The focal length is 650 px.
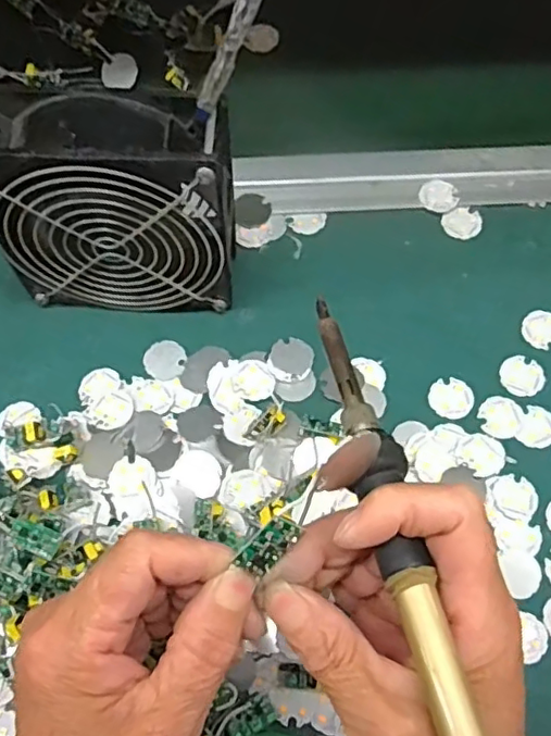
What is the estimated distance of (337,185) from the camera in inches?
16.80

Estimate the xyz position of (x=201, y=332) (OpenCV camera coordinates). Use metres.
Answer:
(-0.043, -0.020, 0.382)

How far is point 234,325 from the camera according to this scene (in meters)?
0.385

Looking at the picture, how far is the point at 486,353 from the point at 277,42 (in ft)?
0.893

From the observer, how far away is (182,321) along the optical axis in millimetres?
385

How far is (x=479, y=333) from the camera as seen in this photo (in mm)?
386

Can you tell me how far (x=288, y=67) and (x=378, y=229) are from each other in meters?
0.153

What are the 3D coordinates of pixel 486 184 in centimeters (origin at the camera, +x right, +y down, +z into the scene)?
(13.1, -11.2, 42.7)

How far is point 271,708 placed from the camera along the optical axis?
0.288 meters

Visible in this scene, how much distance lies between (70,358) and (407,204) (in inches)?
8.89

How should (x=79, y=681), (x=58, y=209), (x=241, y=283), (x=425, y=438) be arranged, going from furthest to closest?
(x=241, y=283)
(x=425, y=438)
(x=58, y=209)
(x=79, y=681)

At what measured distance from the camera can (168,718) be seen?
0.188m

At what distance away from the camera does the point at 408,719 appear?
0.184m

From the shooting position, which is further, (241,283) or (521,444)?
(241,283)

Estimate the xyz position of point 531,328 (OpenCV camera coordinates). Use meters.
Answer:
(0.148, -0.021, 0.388)

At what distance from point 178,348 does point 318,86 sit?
231 millimetres

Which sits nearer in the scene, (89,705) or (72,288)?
(89,705)

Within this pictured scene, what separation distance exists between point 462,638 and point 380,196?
0.976 ft

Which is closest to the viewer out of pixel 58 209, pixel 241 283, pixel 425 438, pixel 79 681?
pixel 79 681

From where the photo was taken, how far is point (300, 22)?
1.641 feet

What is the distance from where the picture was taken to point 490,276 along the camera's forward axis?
0.402 metres

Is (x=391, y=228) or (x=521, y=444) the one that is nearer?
(x=521, y=444)

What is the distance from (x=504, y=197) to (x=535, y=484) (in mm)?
184
